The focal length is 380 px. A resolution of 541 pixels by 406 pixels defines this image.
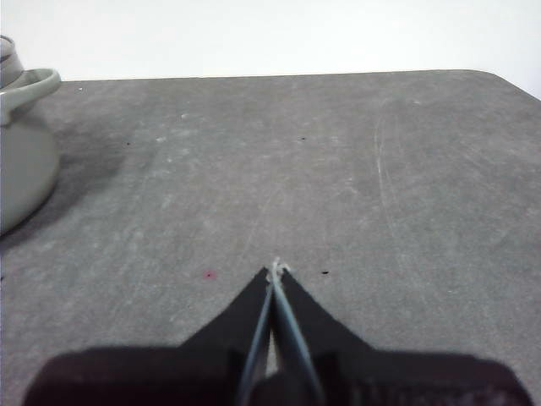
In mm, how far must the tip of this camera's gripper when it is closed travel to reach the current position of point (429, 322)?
163

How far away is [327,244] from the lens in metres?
0.317

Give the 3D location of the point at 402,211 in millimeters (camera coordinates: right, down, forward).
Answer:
(116, 9, 352)

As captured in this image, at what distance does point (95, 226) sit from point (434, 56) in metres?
0.646

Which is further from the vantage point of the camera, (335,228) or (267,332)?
(335,228)

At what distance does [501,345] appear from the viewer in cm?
23.6

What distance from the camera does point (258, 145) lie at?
18.70 inches

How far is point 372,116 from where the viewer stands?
21.33 inches

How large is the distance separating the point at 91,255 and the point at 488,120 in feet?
1.664

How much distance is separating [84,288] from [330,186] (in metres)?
0.238

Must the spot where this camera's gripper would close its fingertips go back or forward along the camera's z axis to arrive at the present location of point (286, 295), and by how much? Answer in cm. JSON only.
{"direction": "back", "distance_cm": 2.9}

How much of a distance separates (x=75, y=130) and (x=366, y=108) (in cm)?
41.2

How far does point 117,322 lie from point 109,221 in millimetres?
123

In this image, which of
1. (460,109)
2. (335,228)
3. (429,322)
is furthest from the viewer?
(460,109)

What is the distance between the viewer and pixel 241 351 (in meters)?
0.073

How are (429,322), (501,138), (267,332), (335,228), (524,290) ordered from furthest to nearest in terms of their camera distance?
1. (501,138)
2. (335,228)
3. (524,290)
4. (429,322)
5. (267,332)

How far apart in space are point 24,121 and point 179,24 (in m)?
0.423

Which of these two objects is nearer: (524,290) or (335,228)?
(524,290)

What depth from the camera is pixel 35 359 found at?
0.235m

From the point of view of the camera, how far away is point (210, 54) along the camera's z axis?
2.269ft

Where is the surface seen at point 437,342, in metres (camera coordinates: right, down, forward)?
(0.100, 0.088, 0.239)

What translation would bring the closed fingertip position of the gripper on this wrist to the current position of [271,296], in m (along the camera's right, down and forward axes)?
(-0.001, 0.001, -0.025)

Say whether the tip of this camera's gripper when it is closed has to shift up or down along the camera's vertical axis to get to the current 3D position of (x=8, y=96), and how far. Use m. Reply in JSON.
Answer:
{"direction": "up", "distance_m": 0.104}

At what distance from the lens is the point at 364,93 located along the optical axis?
0.624m

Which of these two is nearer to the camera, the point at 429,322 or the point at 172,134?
the point at 429,322

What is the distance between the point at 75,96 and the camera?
643mm

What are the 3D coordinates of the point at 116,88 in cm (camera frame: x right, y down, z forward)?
(-28.3, -19.9, 67.3)
